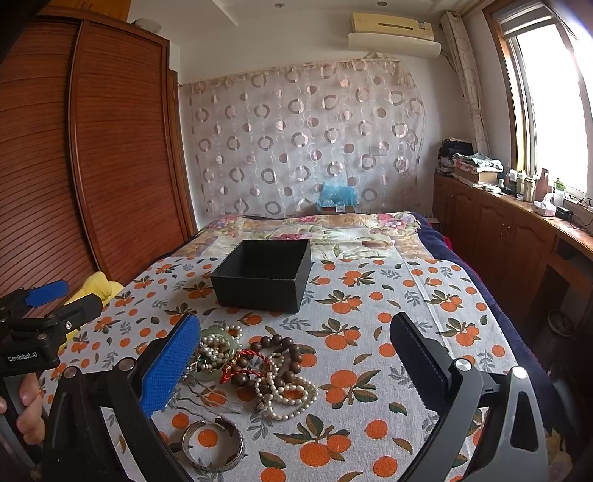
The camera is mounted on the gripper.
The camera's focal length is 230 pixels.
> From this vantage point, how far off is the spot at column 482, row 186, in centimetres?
~122.5 centimetres
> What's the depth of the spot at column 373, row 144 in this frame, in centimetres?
~192.5 centimetres
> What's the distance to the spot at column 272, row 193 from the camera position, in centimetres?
~223.5 centimetres
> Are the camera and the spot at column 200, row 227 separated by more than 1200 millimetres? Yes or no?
Yes
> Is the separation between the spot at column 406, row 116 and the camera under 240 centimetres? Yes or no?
Yes
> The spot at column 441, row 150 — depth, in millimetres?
~1778 millimetres
